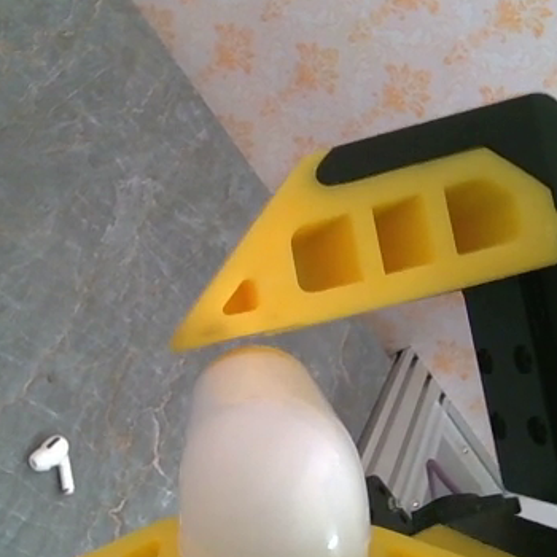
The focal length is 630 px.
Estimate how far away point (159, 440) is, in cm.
42.5
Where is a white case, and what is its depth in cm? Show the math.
Position in the image: (272, 482)
Endpoints: (179, 525), (370, 525)
Size in the image = 370 - 179 = 191 px
Actual size: about 2.0 cm
Distance from the camera = focal length * actual size / size in the image = 630 * 2.0 / 191 = 6.6 cm
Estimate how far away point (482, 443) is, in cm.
77.5
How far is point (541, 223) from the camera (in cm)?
9.5
